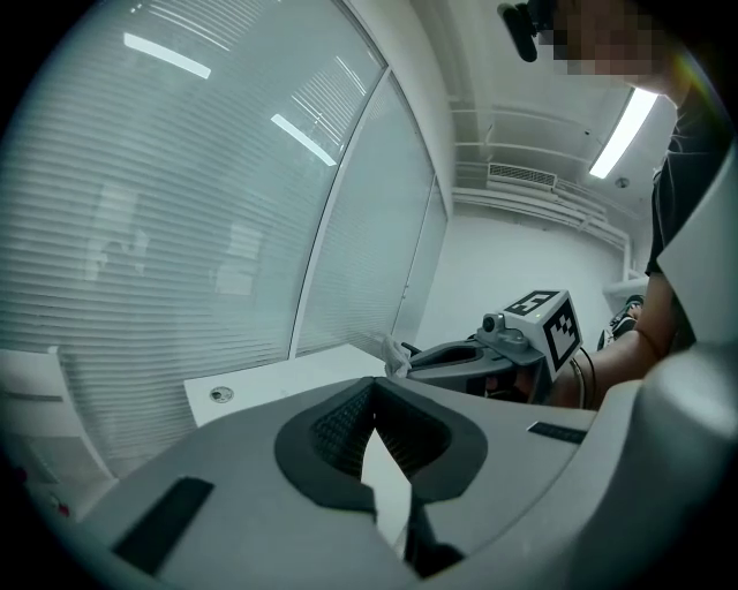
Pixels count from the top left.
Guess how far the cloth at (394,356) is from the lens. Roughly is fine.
0.14m.

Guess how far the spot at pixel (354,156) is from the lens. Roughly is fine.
0.63m.

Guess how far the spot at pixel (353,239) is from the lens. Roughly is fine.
0.79m.

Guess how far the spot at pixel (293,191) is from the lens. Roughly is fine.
0.49m.

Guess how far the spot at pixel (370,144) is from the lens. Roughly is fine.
0.68m.

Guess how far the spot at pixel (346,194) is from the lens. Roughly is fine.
0.67m.

